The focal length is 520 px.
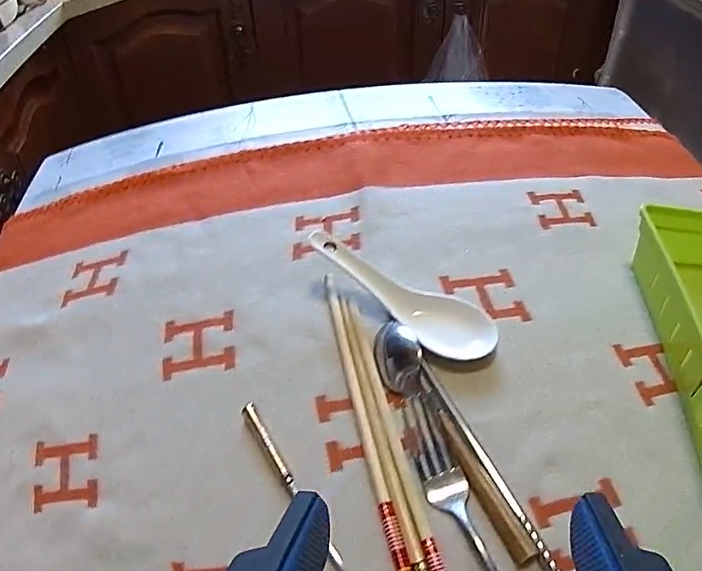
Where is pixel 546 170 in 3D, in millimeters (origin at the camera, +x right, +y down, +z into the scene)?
(157, -99, 406)

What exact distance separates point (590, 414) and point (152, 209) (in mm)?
350

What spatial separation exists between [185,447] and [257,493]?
0.162 ft

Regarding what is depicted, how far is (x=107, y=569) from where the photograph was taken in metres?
0.211

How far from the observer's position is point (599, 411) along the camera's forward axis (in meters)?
0.250

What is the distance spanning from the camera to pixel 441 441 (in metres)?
0.246

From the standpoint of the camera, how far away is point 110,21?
0.817 meters

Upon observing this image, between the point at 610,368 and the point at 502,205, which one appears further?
the point at 502,205

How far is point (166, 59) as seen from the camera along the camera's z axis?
90.1cm

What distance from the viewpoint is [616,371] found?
0.875 feet

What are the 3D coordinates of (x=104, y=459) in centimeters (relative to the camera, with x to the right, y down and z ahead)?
(-13.9, 8.8, 25.3)

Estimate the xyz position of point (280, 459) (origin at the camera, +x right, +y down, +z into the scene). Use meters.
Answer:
(-0.036, 0.083, 0.245)

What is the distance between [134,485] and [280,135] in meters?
0.327

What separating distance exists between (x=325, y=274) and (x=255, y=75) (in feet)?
2.550

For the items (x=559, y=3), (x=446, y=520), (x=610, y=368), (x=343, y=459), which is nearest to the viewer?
(x=446, y=520)

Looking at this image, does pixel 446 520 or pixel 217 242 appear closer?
pixel 446 520

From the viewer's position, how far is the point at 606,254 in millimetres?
334

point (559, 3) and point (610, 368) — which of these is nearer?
point (610, 368)

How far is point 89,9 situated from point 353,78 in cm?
55.0

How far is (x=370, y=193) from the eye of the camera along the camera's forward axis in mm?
386

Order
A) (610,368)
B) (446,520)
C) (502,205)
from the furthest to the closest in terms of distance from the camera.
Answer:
(502,205)
(610,368)
(446,520)

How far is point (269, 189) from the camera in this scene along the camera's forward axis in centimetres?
40.2

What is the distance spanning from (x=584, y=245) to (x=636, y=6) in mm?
835
